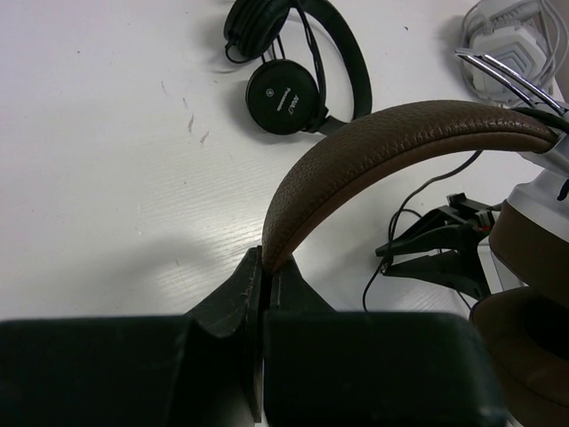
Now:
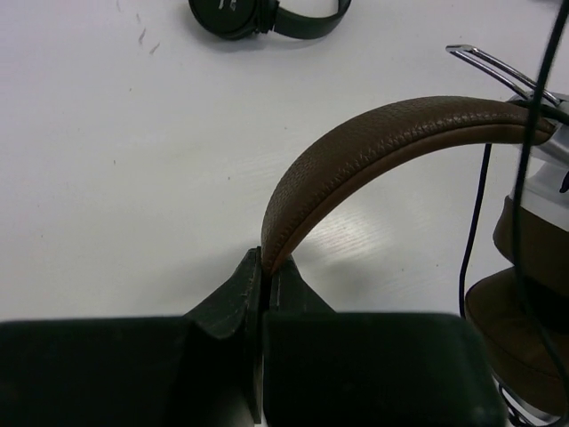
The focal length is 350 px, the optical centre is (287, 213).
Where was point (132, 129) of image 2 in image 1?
[192, 225]
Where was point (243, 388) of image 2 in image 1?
on the gripper
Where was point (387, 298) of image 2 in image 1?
hidden
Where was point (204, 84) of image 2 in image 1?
[253, 176]
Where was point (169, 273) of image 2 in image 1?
hidden
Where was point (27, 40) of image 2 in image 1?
[67, 122]
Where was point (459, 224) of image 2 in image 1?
[446, 295]
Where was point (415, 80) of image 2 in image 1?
[411, 173]
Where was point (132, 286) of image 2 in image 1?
hidden
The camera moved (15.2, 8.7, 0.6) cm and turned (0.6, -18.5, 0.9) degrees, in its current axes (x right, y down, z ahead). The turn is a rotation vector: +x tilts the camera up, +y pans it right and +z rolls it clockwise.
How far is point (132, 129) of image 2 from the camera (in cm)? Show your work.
In image 1: (192, 225)
Lens distortion: small
Without the rotation = (192, 225) rotated by (-0.6, 18.5, -0.9) degrees = (307, 229)
Parallax in x = 307 - 132 = 175 px
Pixels from centre = 307 - 287 = 20 px
Depth = (focal length * move right - pixels from centre * move ahead) / parallax = (350 * 15.2 - 20 * 0.6) / 175 = (5320 - 12) / 175 = 5308 / 175 = 30.3 cm
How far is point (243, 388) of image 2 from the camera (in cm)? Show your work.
In image 1: it moves with the camera, so can't triangulate
Depth: about 7.0 cm
